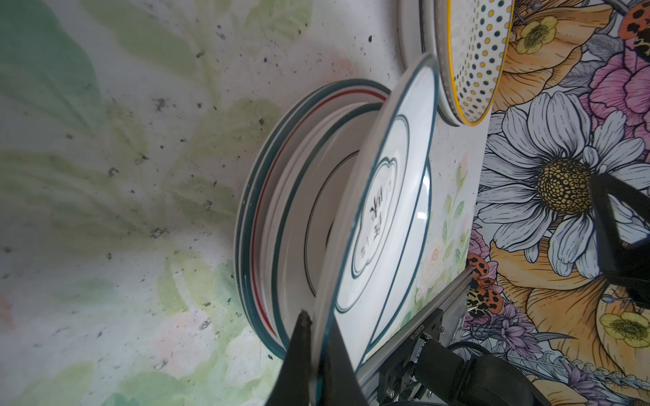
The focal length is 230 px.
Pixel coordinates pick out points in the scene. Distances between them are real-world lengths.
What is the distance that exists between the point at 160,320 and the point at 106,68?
114 mm

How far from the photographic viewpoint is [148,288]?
0.12 metres

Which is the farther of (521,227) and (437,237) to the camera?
(521,227)

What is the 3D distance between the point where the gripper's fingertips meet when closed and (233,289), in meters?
0.07

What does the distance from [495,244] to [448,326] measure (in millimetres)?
218

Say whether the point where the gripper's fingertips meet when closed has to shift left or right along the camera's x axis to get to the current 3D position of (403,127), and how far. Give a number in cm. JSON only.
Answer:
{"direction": "right", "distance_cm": 4.2}

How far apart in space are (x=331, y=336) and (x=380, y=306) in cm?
9.8

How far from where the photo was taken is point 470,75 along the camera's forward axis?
0.28 m

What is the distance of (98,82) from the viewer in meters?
0.09

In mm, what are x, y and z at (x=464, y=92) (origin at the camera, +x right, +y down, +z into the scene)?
(174, -116, 270)

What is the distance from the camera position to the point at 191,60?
0.367 feet

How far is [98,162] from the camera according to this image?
0.10 metres

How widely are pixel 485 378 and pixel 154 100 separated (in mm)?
428

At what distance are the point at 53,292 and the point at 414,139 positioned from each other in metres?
0.18

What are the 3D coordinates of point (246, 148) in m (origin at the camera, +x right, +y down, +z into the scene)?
(-0.043, -0.027, 0.137)

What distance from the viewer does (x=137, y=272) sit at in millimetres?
111

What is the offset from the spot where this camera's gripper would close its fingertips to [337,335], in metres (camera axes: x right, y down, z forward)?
(0.007, -0.006, -0.017)

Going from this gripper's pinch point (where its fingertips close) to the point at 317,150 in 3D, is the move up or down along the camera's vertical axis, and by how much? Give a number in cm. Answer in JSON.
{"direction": "up", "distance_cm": 7.4}

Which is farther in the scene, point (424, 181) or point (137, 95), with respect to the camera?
point (424, 181)

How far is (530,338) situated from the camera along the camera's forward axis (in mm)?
514

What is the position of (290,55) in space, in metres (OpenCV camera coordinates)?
(-0.017, -0.085, 0.147)

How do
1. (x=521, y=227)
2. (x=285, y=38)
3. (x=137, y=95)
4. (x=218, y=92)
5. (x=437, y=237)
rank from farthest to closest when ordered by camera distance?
(x=521, y=227)
(x=437, y=237)
(x=285, y=38)
(x=218, y=92)
(x=137, y=95)

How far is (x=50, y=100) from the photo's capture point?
0.09 m

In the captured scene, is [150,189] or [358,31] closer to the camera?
[150,189]

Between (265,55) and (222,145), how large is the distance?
0.06 metres

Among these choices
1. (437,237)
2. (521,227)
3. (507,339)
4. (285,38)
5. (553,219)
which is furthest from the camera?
(507,339)

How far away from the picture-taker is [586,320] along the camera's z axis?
1.476ft
